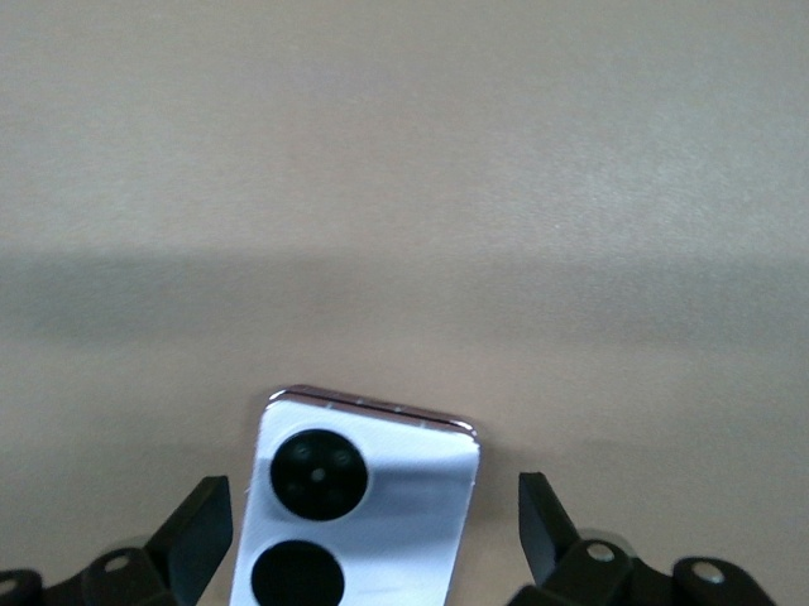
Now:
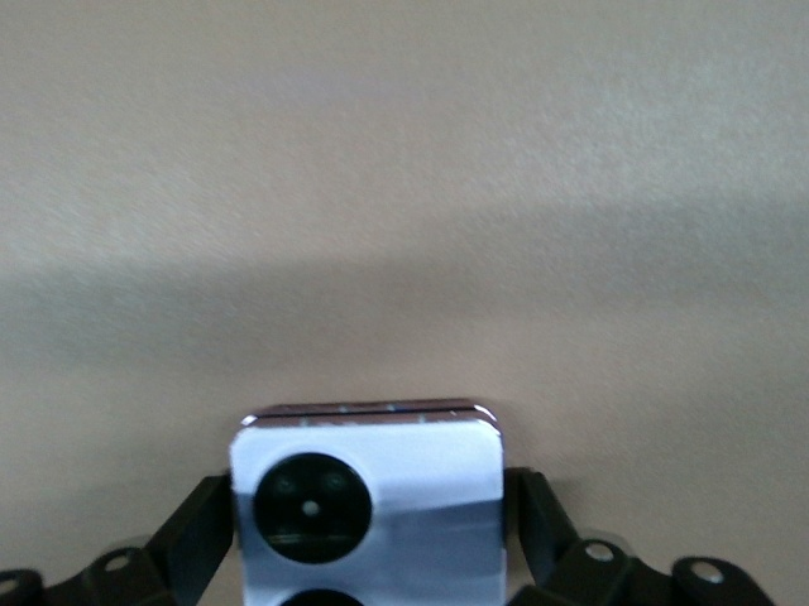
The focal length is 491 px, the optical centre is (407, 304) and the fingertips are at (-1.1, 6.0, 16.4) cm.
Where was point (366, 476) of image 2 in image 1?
[368, 459]
